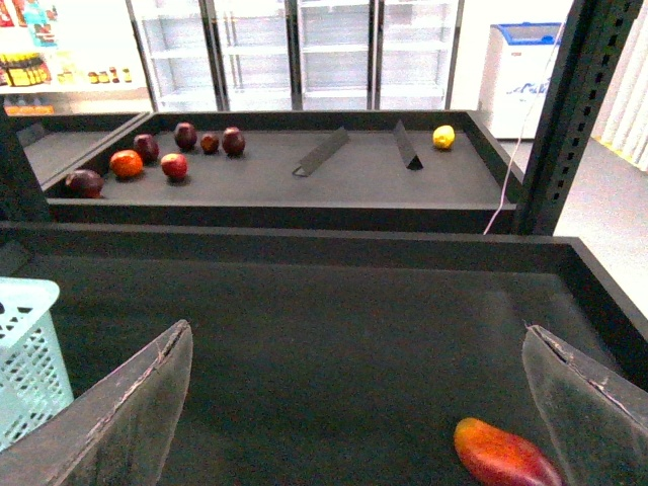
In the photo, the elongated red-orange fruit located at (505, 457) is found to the right of the gripper.
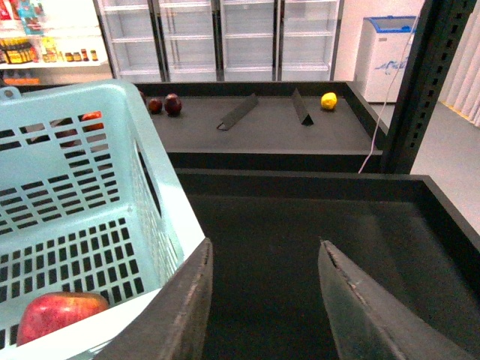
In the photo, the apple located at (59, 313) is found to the left of the gripper.
